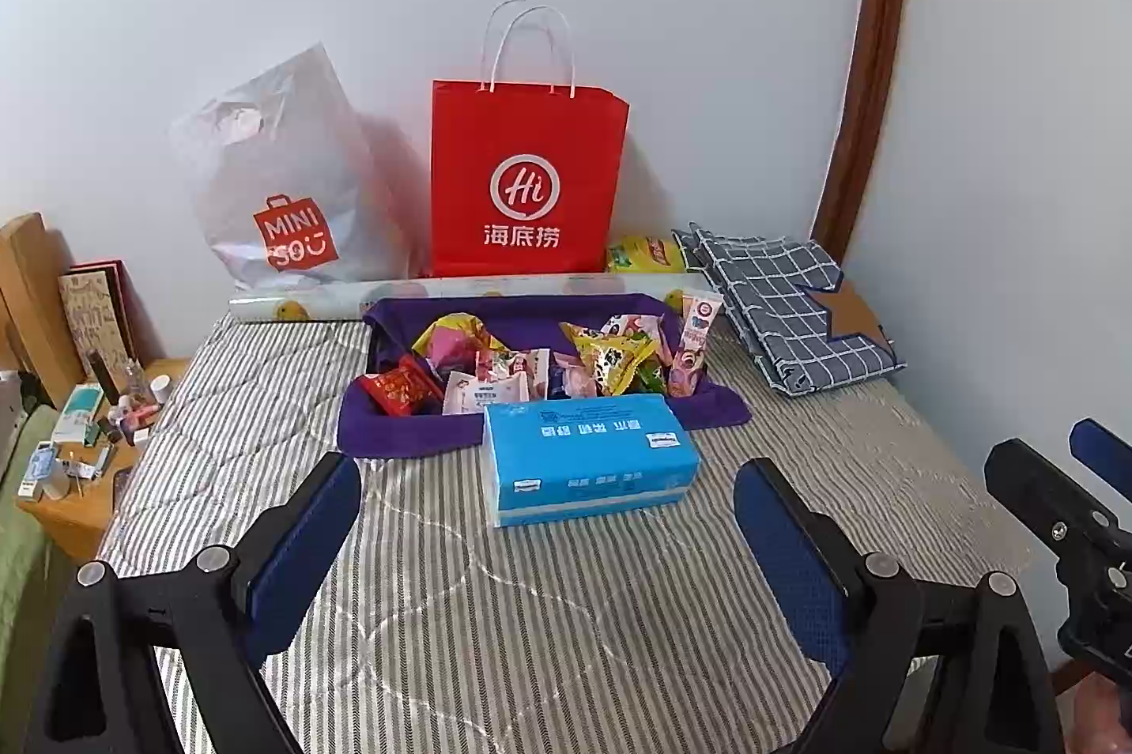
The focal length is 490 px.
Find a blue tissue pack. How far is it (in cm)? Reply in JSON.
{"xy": [590, 460], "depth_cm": 34.1}
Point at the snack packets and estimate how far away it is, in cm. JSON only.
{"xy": [539, 369], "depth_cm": 47.1}
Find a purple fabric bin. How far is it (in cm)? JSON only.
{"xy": [413, 432], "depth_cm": 38.6}
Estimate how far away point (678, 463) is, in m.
0.35
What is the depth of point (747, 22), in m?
0.58
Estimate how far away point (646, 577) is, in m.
0.32
